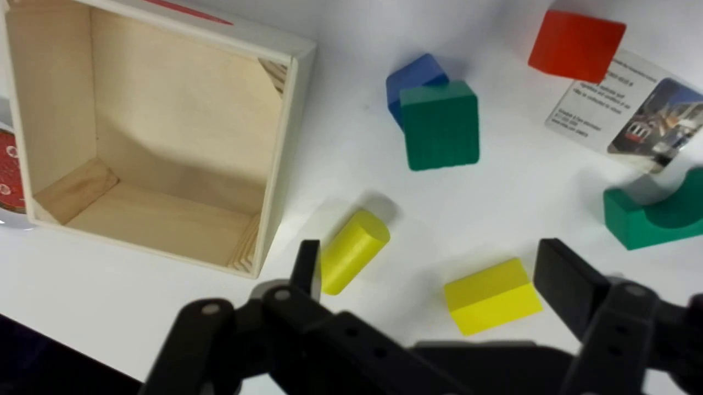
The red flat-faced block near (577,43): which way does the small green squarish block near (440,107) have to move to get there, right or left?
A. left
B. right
B
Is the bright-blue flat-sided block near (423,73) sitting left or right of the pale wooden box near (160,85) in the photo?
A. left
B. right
B
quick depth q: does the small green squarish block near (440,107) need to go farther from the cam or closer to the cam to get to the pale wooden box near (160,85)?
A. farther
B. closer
A
